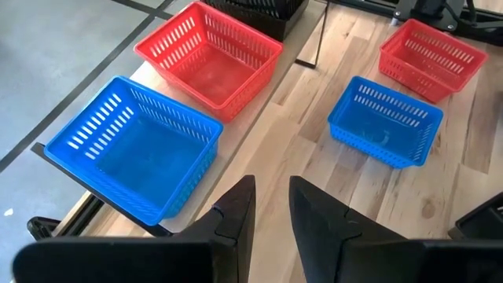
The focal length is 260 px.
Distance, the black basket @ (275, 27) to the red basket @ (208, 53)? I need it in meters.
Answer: 0.104 m
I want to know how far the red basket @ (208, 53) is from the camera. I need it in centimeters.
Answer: 37.4 cm
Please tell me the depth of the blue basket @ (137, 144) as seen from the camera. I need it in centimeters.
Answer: 31.6 cm
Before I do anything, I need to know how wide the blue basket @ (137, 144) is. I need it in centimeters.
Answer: 15.0 cm
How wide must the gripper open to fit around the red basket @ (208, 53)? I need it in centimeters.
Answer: 15.2 cm
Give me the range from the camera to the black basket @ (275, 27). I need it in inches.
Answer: 13.4 in
